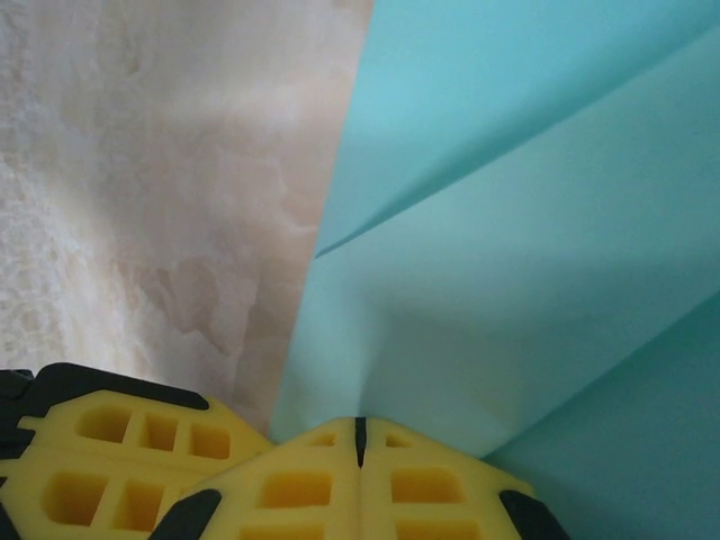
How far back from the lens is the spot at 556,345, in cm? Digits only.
6.4
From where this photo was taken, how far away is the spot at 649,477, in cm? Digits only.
6.0
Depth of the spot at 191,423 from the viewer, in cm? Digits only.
10.9
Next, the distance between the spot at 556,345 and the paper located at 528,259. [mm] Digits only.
13
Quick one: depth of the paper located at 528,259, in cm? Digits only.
6.5
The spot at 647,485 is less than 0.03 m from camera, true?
no
